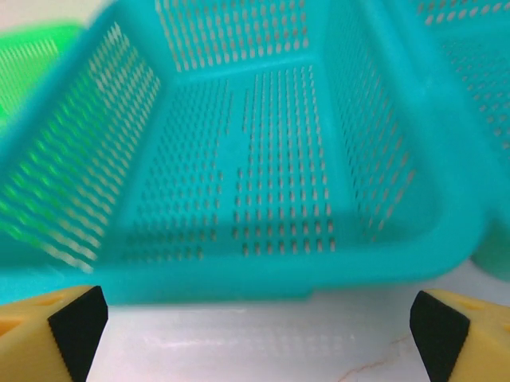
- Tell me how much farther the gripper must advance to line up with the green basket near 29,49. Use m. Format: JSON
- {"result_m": 0.344}
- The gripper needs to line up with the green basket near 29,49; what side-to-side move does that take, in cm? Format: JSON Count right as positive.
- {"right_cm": -27.8}
